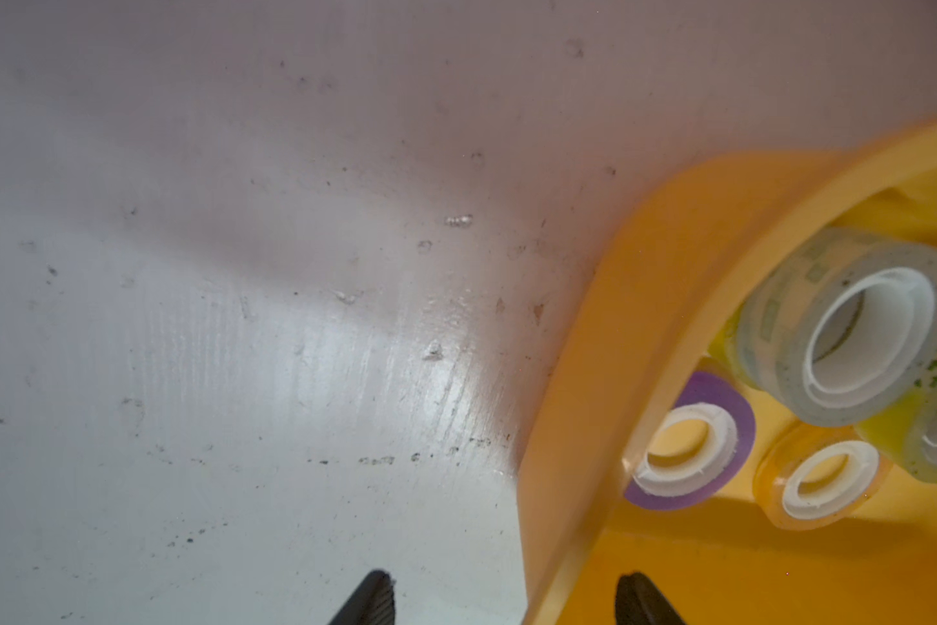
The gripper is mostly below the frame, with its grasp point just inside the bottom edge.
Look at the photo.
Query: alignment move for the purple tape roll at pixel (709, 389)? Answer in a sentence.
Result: Move the gripper 2.8 inches to the right and 0.5 inches up.
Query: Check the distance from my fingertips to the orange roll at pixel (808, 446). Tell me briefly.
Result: roughly 5.4 inches
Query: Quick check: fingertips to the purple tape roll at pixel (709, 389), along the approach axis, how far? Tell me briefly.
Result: About 2.5 inches along the axis.
